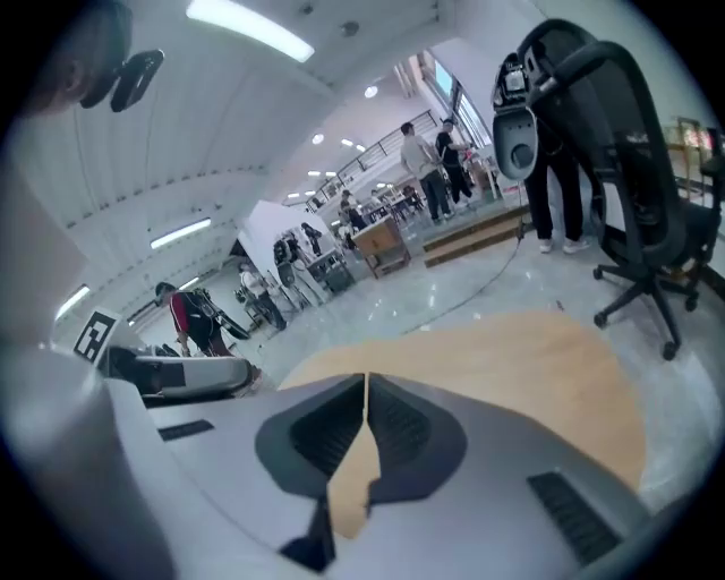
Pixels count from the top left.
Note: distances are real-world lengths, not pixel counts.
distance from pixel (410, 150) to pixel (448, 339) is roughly 2.35 meters
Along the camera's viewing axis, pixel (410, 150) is 1.73 meters out.
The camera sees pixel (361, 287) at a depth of 2.45 meters.
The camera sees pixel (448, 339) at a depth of 0.35 meters.
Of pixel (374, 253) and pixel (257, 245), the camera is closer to pixel (374, 253).
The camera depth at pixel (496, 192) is 1.65 meters.
